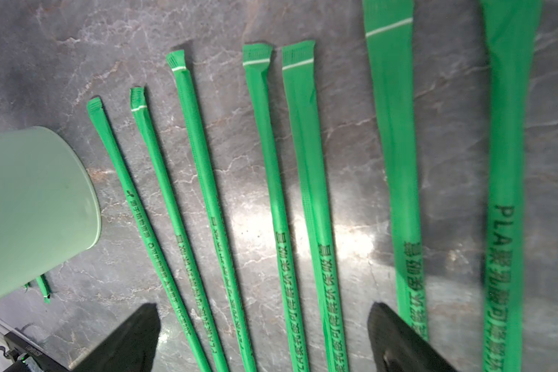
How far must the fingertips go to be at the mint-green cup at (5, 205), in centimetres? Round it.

17

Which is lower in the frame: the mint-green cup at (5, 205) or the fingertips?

the fingertips

